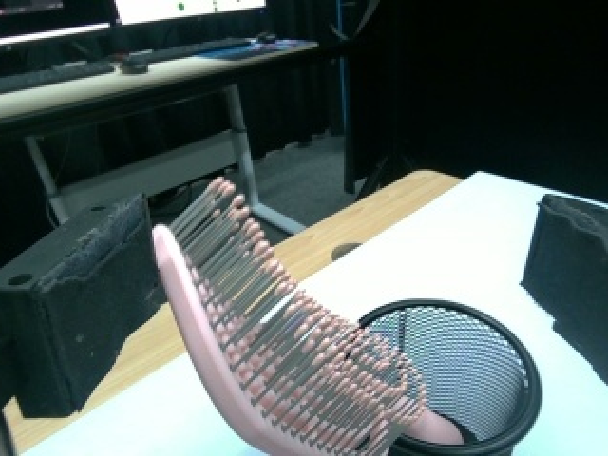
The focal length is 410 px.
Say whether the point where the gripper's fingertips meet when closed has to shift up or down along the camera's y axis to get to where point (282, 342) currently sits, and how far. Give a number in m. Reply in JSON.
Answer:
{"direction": "down", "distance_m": 0.027}

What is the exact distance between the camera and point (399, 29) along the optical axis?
124.9 centimetres

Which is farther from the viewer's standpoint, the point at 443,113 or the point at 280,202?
the point at 280,202

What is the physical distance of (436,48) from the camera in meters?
1.24

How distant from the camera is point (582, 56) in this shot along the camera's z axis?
93.5cm

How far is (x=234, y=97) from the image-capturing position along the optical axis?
5.565 ft

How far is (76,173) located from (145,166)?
0.24 meters

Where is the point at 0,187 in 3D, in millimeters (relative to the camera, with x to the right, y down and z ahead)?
(-974, -131, 1339)

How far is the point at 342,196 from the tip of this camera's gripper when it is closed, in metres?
1.85

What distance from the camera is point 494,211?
488mm

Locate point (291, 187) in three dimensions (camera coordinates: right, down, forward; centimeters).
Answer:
(-6.2, -20.7, 210.4)

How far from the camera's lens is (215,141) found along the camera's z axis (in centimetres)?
179.0

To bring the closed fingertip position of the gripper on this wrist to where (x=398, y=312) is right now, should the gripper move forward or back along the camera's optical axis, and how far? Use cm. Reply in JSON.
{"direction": "forward", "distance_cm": 11.6}

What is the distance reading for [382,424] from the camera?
0.13 meters

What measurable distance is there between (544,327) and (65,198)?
1.55m

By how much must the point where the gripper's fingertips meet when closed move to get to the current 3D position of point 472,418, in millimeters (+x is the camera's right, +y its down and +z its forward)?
(85, 109, 124)

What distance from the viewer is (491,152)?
1215 mm

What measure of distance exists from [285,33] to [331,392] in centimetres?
239.6

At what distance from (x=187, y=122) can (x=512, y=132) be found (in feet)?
4.34

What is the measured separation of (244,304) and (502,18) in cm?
122.8

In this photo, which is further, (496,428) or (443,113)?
(443,113)

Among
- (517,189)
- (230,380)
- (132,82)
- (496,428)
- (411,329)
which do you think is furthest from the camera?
(132,82)

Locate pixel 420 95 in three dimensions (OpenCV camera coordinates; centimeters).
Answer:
(38.8, -43.8, 135.8)

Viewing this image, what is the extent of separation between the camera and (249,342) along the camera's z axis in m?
0.10

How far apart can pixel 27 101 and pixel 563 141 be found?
1.31 m

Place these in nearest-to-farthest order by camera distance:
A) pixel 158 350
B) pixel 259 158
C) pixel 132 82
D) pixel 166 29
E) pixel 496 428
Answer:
pixel 496 428, pixel 158 350, pixel 132 82, pixel 166 29, pixel 259 158

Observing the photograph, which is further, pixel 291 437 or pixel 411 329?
pixel 411 329
